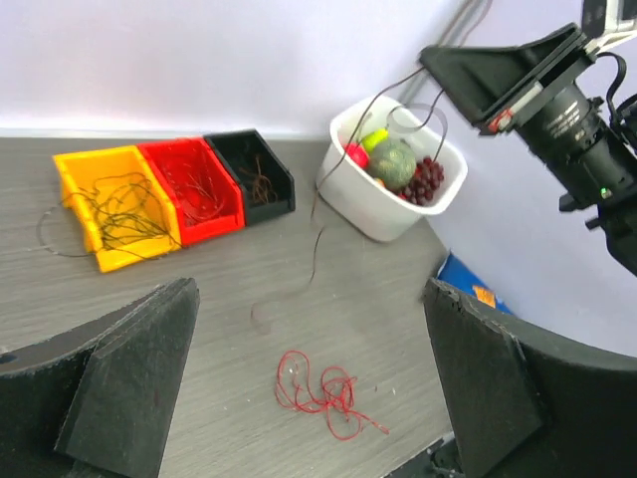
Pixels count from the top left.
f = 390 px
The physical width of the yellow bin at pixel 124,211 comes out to 122 mm.
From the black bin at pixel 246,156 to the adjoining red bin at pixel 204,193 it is 133 mm.
